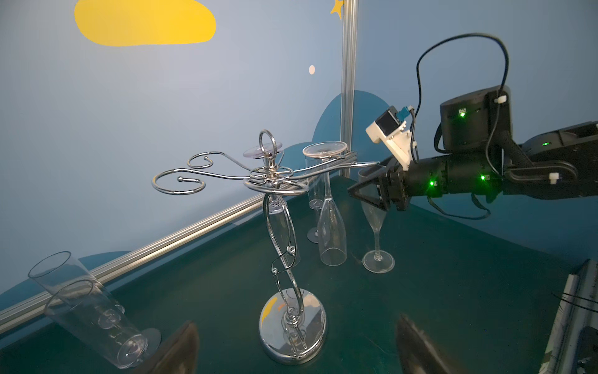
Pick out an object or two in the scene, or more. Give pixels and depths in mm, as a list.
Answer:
- back rail [194, 233]: 608 mm

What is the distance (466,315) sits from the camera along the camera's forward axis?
0.42m

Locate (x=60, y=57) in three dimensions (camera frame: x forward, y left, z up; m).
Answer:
(0.369, 0.410, 0.250)

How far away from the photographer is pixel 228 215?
2.170ft

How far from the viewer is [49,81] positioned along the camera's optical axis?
37.1 centimetres

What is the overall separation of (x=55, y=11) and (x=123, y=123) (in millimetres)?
172

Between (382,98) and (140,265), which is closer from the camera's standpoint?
(140,265)

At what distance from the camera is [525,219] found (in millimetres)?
528

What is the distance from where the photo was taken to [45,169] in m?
0.41

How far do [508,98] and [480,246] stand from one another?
453 mm

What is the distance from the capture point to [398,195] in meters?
0.33

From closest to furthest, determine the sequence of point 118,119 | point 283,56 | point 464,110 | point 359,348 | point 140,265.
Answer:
point 464,110
point 359,348
point 118,119
point 140,265
point 283,56

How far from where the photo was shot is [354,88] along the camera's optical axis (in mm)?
786

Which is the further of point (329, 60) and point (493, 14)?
point (329, 60)

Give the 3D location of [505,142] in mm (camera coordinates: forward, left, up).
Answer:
(254, -256, 75)

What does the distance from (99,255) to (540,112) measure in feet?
3.50

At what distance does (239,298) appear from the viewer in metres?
0.49

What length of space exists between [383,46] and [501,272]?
66.3 cm
